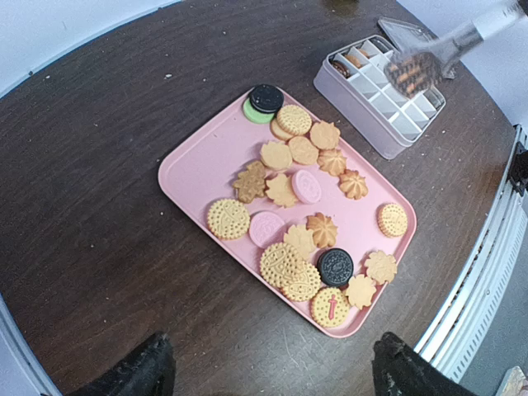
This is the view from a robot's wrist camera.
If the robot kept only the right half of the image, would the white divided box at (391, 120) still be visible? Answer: yes
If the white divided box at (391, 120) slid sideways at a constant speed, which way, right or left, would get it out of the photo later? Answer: left
